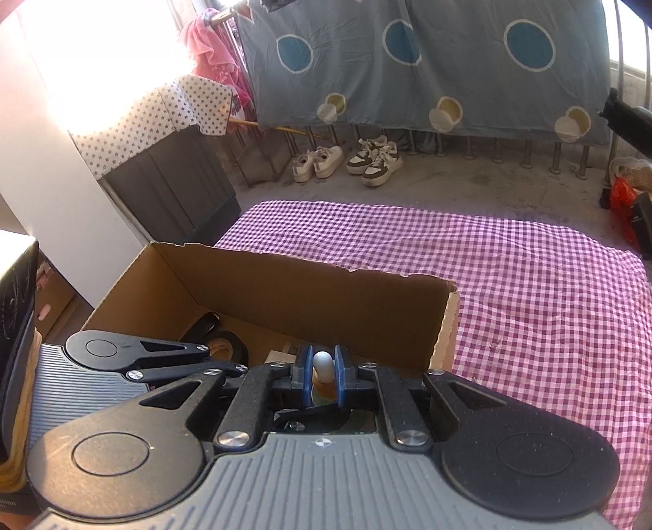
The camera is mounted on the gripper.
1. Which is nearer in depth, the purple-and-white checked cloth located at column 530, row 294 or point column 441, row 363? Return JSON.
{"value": "point column 441, row 363"}
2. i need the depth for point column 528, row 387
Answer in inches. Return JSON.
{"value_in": 7}
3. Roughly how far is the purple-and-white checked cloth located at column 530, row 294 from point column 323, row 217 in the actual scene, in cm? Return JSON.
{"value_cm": 27}
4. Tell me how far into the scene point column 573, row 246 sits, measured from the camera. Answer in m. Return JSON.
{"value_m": 0.25}
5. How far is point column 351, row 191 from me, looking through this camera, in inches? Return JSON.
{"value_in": 50}
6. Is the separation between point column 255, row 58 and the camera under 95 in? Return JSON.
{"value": true}
